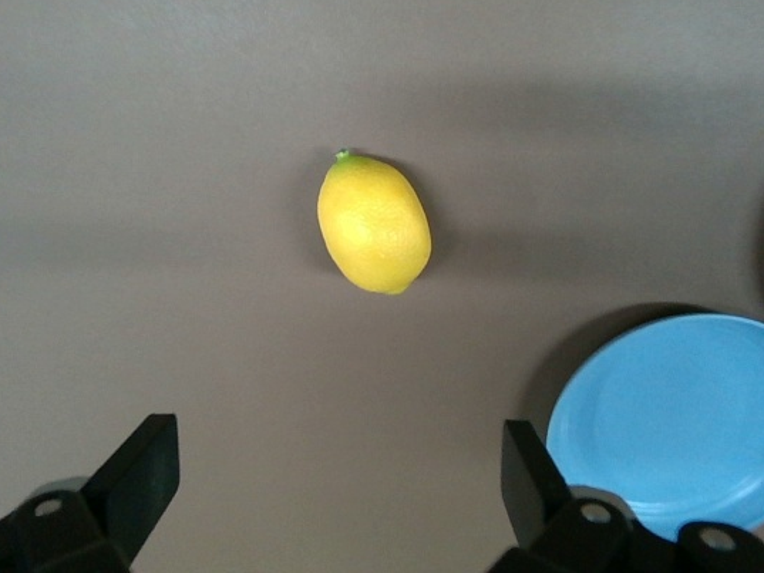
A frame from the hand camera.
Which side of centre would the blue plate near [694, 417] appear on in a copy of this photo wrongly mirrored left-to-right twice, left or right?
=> right
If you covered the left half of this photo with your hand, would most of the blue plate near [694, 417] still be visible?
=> yes
